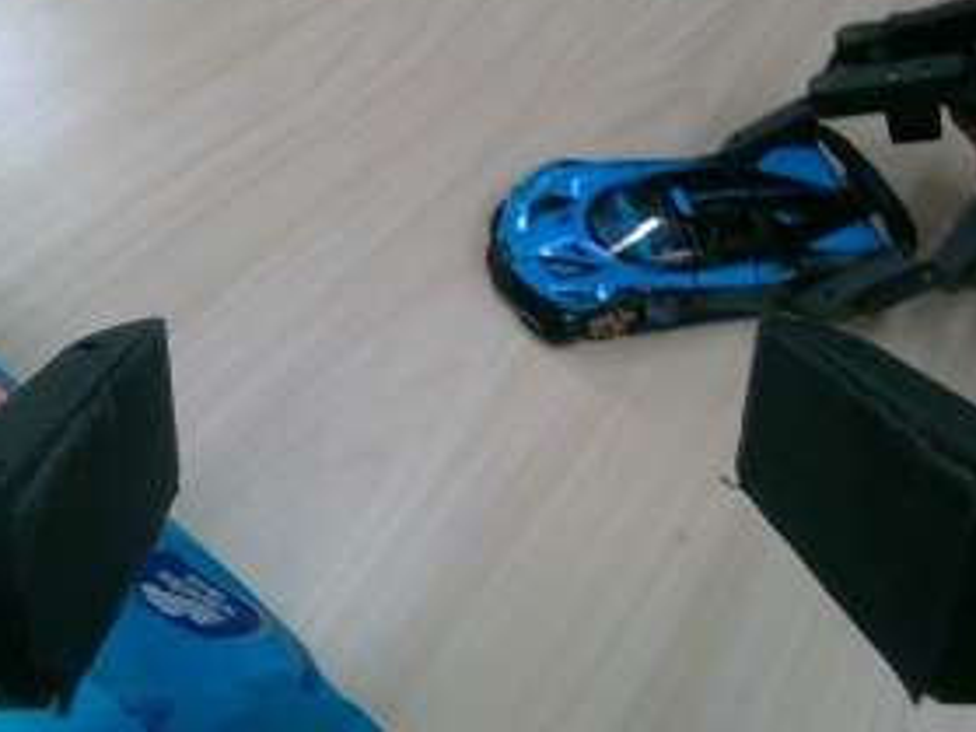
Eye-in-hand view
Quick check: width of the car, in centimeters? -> 6.2
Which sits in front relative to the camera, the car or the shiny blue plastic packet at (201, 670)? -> shiny blue plastic packet
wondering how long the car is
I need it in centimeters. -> 15.6
